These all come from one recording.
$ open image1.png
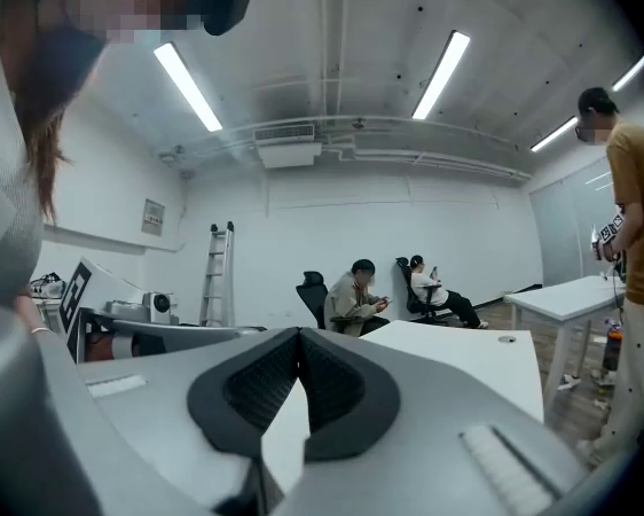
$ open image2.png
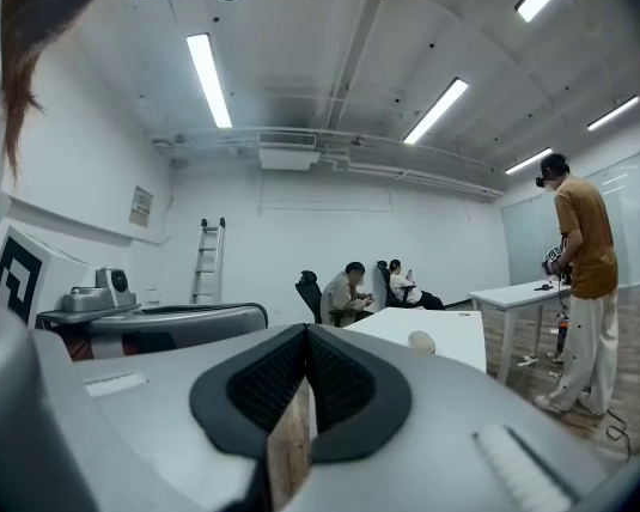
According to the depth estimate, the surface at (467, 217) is 359 cm from the camera.
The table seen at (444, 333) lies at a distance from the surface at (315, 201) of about 270 cm.
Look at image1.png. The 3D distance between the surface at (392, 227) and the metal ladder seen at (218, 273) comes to 281 cm.
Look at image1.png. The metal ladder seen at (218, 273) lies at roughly 237 cm from the camera.
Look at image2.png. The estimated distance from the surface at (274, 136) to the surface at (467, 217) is 444 cm.
